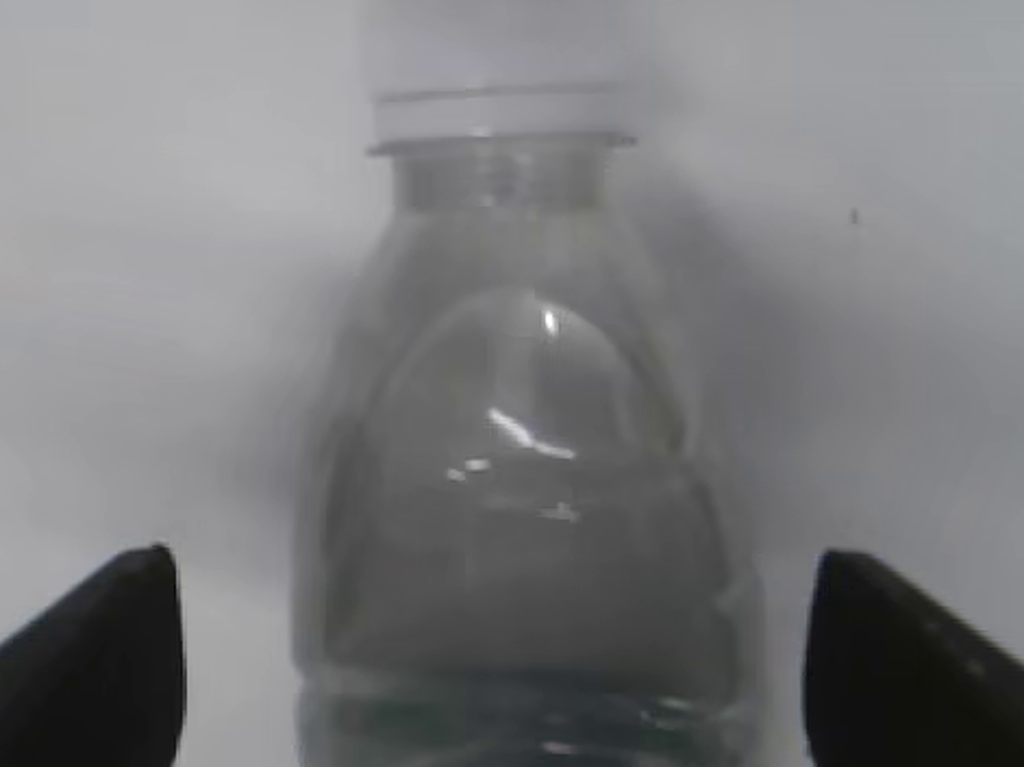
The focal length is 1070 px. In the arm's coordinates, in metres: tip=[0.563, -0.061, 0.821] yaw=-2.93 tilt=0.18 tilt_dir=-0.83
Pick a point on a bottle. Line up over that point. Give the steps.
Bottle: at (522, 579)
Where the gripper would land: (504, 513)
Gap right in the image ≈ 0.002 m
Gap up in the image ≈ -0.009 m
Image right, in the arm's axes = (cos(yaw), sin(yaw)) = (cos(-2.93), sin(-2.93)) = (-0.978, -0.210)
Image up, in the arm's axes = (-sin(yaw), cos(yaw)) = (0.210, -0.978)
Move = gap right × image right + gap up × image up = 0.002 × (-0.978, -0.210) + (-0.009) × (0.210, -0.978) = (-0.004, 0.008) m
New position = tip + move = (0.563, -0.061) + (-0.004, 0.008) = (0.559, -0.053) m
Distance to move = √((-0.004)² + 0.008²) = 0.009 m
Lined up before the move (within 0.02 m)? 0.009 < 0.02, so yes
